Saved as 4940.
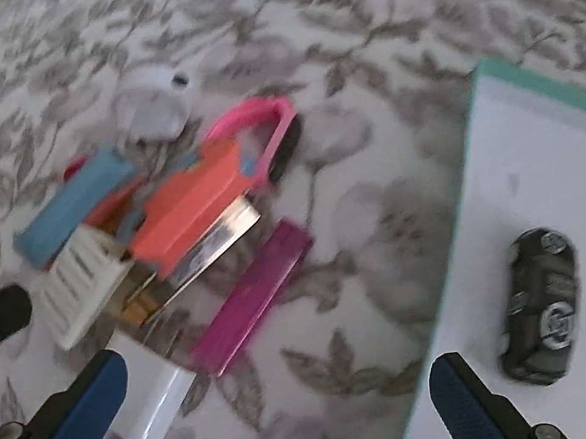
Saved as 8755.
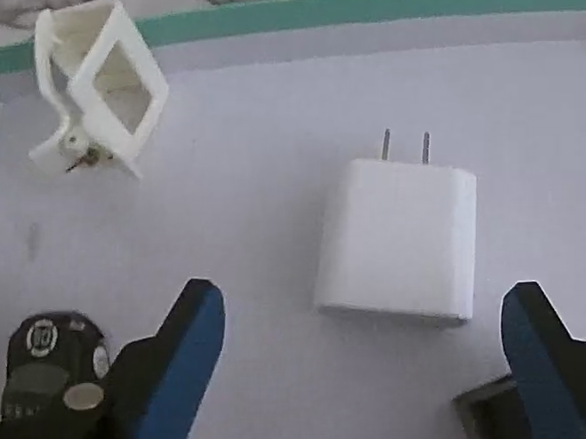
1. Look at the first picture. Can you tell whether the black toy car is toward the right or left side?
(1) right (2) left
(1) right
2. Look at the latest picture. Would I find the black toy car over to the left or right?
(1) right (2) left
(2) left
